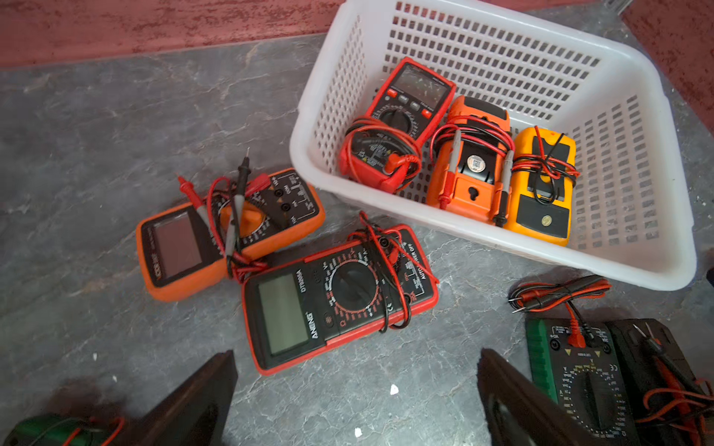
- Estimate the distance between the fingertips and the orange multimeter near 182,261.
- It measures 20.7 centimetres.
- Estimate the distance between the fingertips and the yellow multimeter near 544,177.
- It measures 31.1 centimetres.
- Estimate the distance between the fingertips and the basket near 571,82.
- It measures 40.7 centimetres.
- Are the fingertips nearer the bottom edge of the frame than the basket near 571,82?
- Yes.
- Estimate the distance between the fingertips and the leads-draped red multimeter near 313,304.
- It measures 15.1 centimetres.
